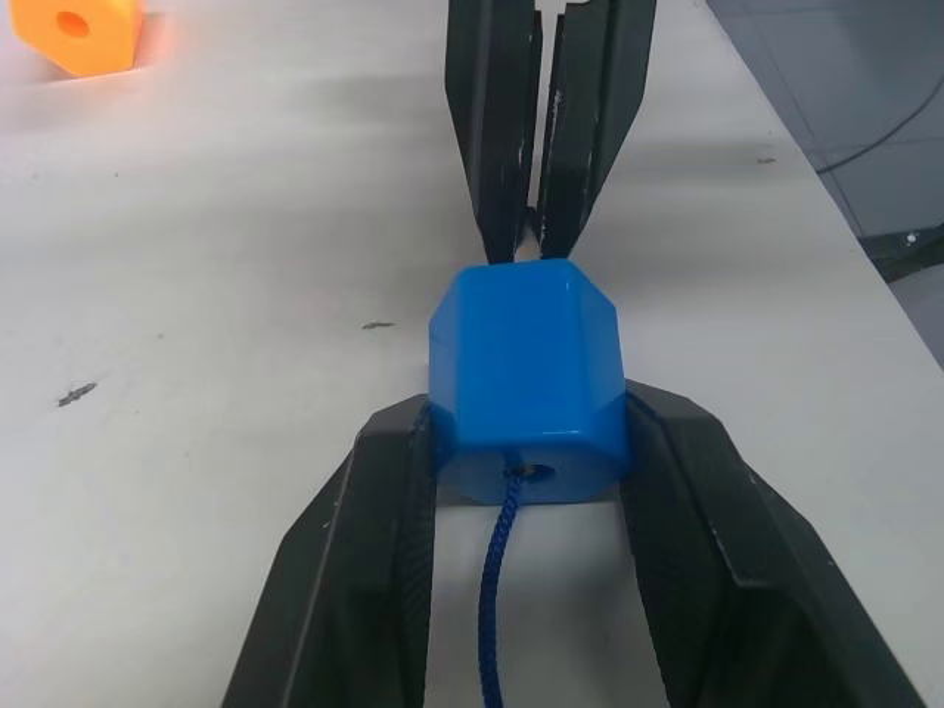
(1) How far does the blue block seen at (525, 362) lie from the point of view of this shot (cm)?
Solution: Approximately 8.2 cm.
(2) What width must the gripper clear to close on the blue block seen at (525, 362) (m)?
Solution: Approximately 0.030 m.
